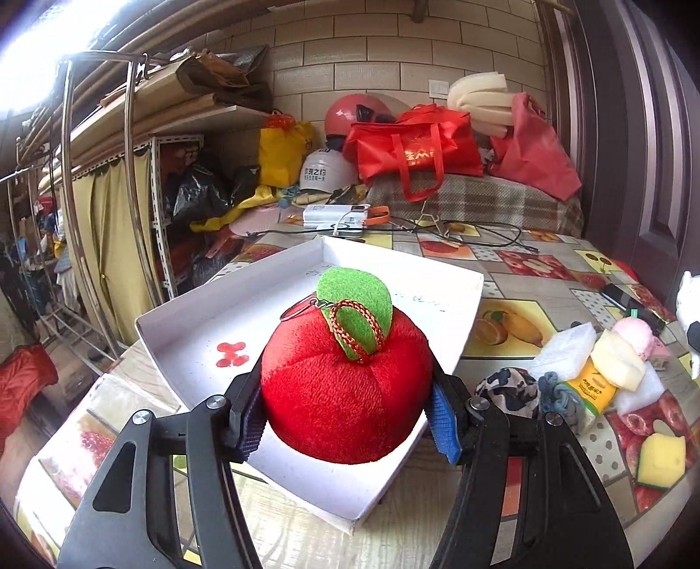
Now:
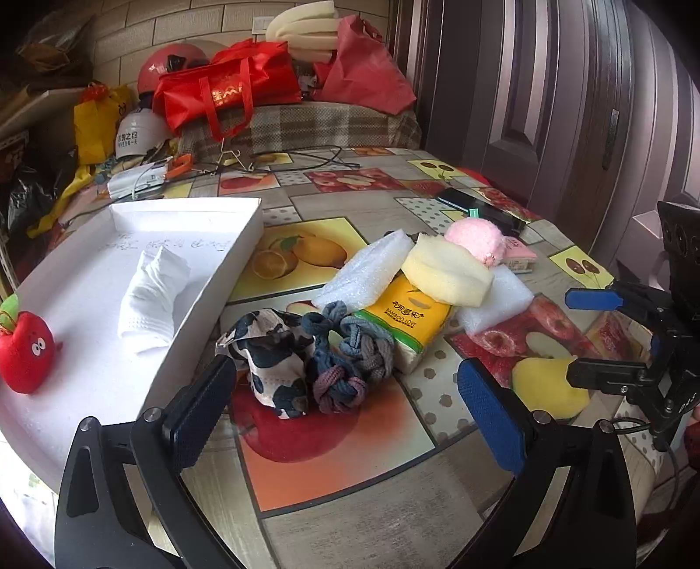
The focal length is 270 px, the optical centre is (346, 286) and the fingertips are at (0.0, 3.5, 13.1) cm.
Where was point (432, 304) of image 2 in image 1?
[606, 385]
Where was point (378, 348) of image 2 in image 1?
[576, 410]
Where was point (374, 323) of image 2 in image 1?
[575, 392]
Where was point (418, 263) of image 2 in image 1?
[604, 352]
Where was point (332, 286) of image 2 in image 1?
[545, 360]
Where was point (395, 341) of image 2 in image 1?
[584, 408]
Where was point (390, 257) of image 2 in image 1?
[586, 344]
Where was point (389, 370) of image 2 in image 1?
[578, 428]
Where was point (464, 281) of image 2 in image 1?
[631, 370]
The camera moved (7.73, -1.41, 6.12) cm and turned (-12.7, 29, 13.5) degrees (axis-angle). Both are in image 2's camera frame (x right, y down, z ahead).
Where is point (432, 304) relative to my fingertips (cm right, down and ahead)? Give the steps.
Same point in image 1: (606, 385)
Lens distortion: too large to triangulate
Depth ≈ 18.0 cm
Right of the camera ≈ 6.0 cm
Down from the camera ≈ 1.3 cm
Offset = (right, down, depth) − fingertips = (6.0, 1.3, 18.0) − (0.0, 3.5, 13.1) = (6.0, -2.2, 4.9) cm
Would closing now pinch that exact spot? no
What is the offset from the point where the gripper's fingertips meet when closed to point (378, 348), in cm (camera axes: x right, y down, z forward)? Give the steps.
Same point in image 1: (576, 410)
Lens distortion: too large to triangulate
Depth ≈ 14.9 cm
Right of the camera = (x − centre x) × depth ÷ focal length = (378 − 346) × 14.9 ÷ 270 = 1.8 cm
Down from the camera = (y − centre y) × depth ÷ focal length = (348 − 286) × 14.9 ÷ 270 = 3.4 cm
Offset = (right, down, depth) − fingertips = (1.8, 3.4, 14.9) − (0.0, 3.5, 13.1) = (1.8, -0.1, 1.8) cm
Would closing now pinch that exact spot? no
